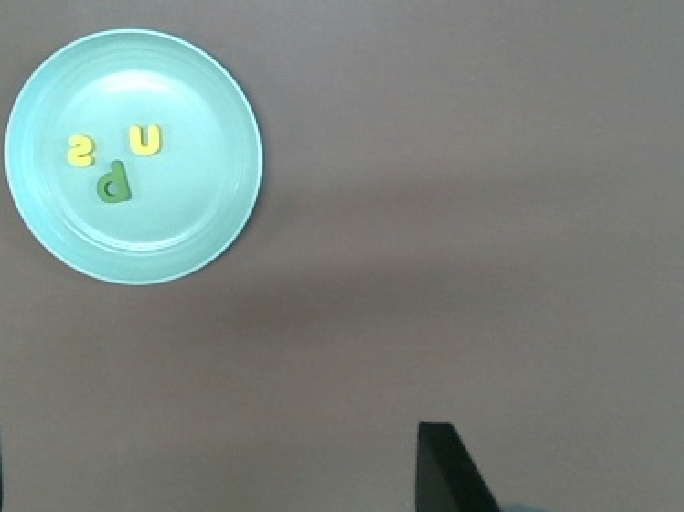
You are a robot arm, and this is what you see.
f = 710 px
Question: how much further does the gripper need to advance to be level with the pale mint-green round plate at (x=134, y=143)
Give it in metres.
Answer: About 0.405 m.

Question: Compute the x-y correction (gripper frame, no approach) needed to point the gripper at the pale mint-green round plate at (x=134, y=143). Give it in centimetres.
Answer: 8.6 cm left, 4.4 cm up.

